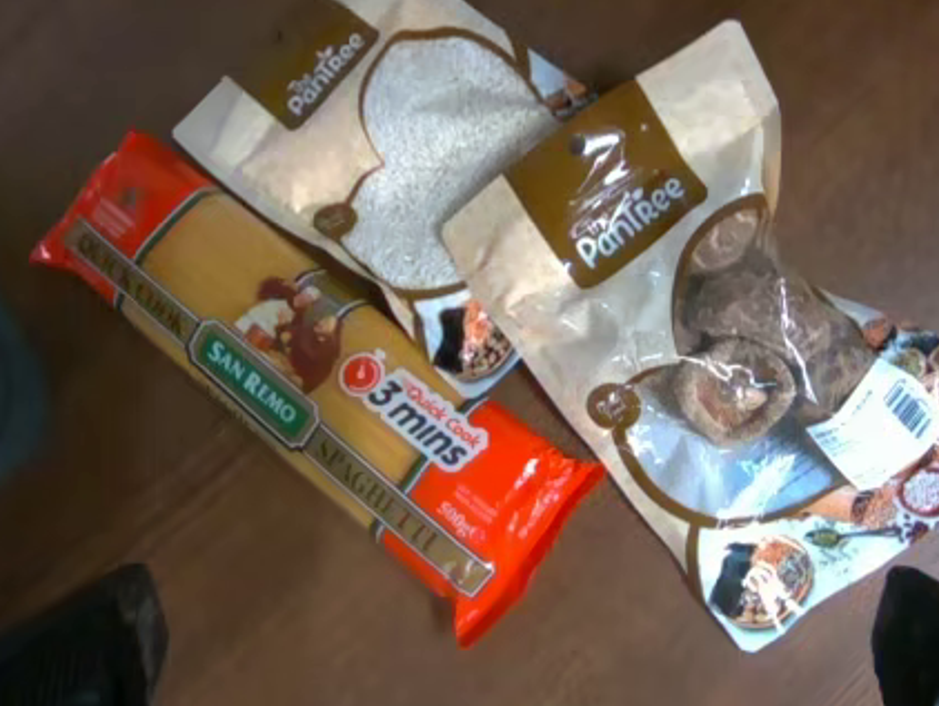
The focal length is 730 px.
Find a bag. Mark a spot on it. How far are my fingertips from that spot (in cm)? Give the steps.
Where the fingertips would meet: pixel (519, 603), depth ≈ 9.5 cm
Bag: pixel (797, 426), depth ≈ 30.6 cm
Forward = object depth - fingertip depth = 30.6 - 9.5 = 21.1 cm
Right of the fingertips ≈ 11.8 cm
Down from the fingertips ≈ 0.3 cm
Distance = √(forward² + right² + down²) = √(21.1² + 11.8² + 0.3²) = 24.2 cm
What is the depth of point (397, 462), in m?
0.319
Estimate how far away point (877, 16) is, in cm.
34.5
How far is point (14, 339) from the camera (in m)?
0.401
